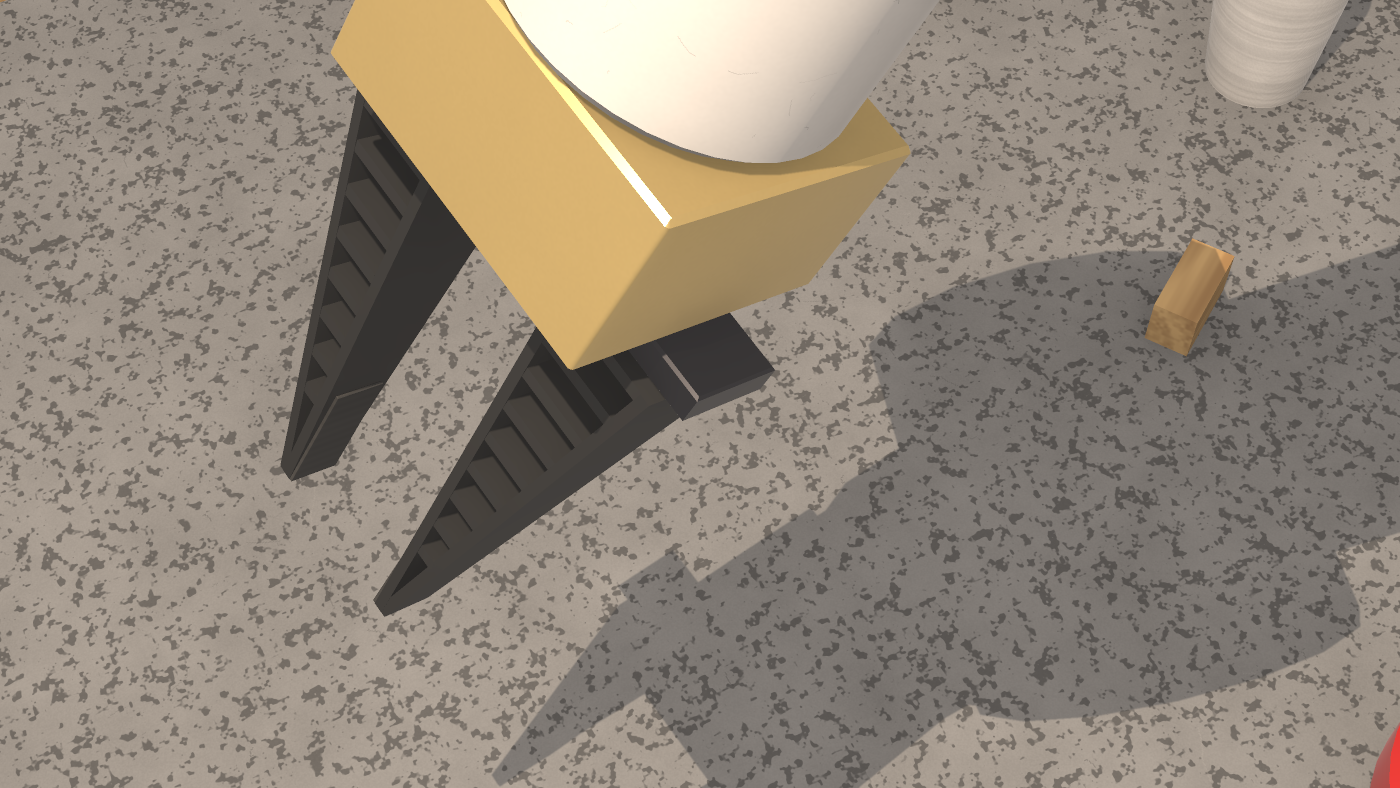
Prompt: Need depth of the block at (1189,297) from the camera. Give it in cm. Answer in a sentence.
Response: The block at (1189,297) has a depth from the camera of 81.6 cm.

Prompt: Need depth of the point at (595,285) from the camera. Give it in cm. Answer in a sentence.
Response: The point at (595,285) has a depth from the camera of 28.1 cm.

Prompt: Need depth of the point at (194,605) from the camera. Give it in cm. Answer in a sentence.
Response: The point at (194,605) has a depth from the camera of 77.0 cm.

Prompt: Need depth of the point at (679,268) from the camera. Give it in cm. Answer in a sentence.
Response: The point at (679,268) has a depth from the camera of 28.4 cm.

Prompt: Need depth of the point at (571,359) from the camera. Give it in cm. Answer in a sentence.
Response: The point at (571,359) has a depth from the camera of 28.9 cm.

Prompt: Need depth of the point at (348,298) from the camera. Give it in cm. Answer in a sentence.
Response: The point at (348,298) has a depth from the camera of 35.5 cm.

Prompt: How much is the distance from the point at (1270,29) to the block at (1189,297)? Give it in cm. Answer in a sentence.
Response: The distance separating the point at (1270,29) and the block at (1189,297) is roughly 13.3 cm.

